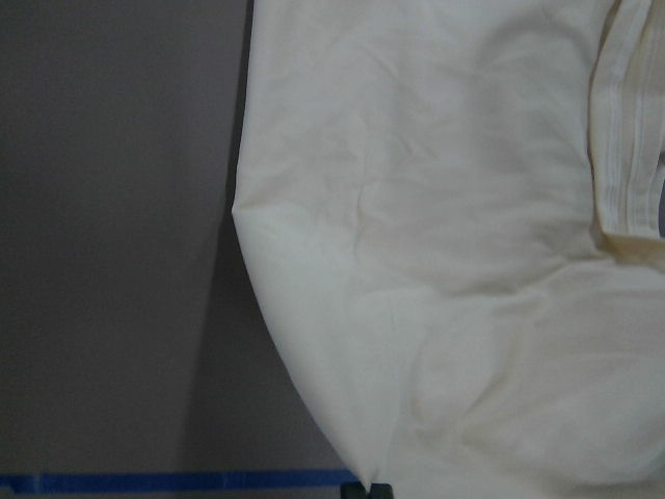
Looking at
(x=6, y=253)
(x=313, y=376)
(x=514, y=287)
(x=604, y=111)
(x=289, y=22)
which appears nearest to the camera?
(x=313, y=376)

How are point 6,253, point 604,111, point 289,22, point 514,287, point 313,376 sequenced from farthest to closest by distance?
point 604,111
point 514,287
point 289,22
point 6,253
point 313,376

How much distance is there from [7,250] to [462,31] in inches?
11.56

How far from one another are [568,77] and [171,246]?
0.927 ft

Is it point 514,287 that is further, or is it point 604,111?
point 604,111

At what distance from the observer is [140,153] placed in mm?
271

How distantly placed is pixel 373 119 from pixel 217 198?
0.103 m

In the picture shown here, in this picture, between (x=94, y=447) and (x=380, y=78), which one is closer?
(x=94, y=447)

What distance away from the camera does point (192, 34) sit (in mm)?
277

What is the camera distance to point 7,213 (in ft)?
0.842

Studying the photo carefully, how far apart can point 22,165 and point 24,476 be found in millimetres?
165

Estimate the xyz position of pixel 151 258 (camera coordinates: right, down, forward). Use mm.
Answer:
(-102, 3, 272)

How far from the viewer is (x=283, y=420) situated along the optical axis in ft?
0.937

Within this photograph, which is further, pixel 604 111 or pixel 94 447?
pixel 604 111

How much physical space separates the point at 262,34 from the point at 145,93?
7.5cm

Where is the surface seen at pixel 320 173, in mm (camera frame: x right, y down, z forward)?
(-7, -47, 283)

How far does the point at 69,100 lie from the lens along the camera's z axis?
0.865 ft

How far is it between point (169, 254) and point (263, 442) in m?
0.122

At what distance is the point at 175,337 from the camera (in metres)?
0.275

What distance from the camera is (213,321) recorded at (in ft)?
0.914

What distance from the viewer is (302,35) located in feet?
0.938

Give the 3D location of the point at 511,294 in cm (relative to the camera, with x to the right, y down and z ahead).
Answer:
(11.3, 2.7, 30.6)

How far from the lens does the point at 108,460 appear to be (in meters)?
0.264
